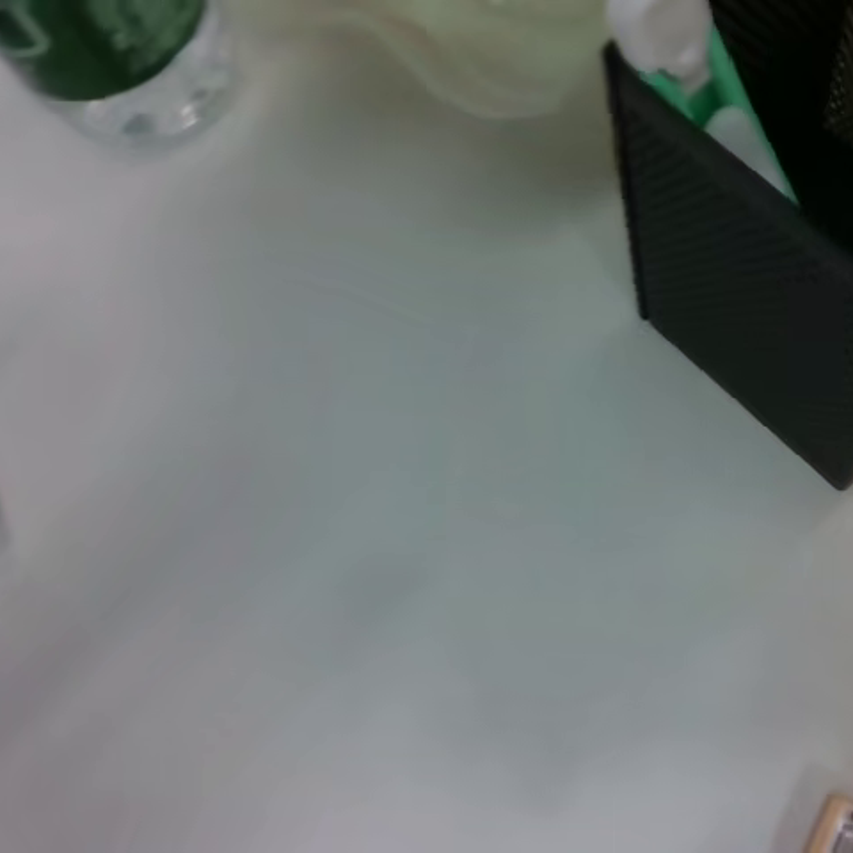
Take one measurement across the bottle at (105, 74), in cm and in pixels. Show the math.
Actual span ≈ 5.7 cm
Edges: (23, 74), (231, 74)
Apparent span = 231 − 23 = 208 px
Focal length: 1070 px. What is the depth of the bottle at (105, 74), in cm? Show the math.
Depth = focal length × actual span ÷ apparent span = 1070 × 5.7 ÷ 208 = 29.3 cm
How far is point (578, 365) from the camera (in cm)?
28.4
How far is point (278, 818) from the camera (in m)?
0.253
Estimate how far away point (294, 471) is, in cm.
28.4
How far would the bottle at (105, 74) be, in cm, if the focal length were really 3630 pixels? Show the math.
Depth = focal length × actual span ÷ apparent span = 3630 × 5.7 ÷ 208 = 99.5 cm
